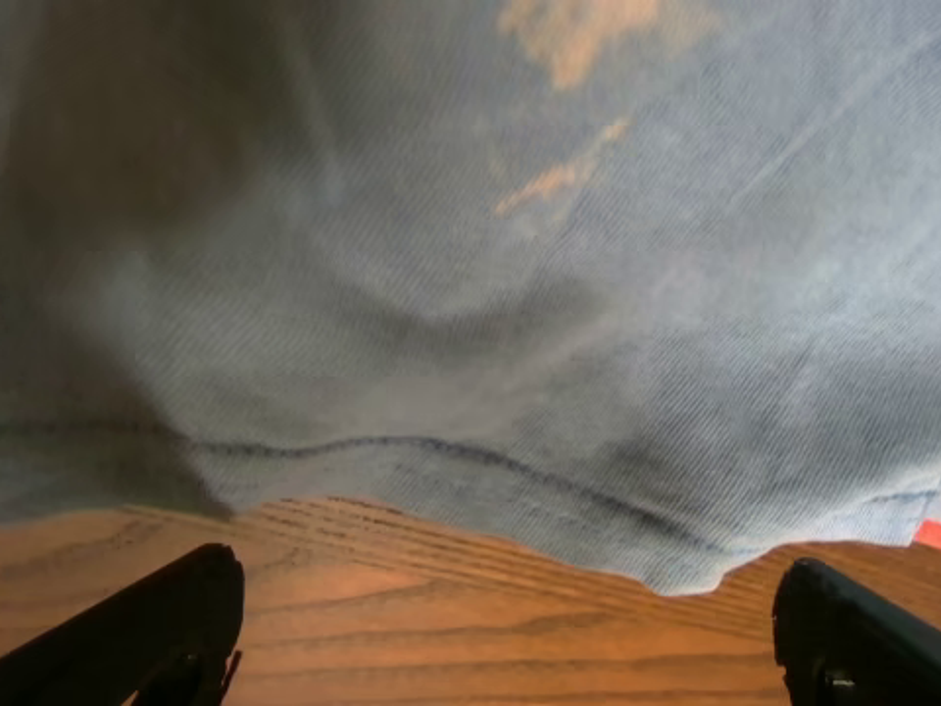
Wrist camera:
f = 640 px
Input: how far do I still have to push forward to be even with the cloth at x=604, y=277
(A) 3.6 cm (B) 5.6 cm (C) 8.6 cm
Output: (A)
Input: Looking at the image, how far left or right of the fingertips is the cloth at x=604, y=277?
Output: 1.7 cm right
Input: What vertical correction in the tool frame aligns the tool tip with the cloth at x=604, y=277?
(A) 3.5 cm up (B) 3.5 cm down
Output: (A)
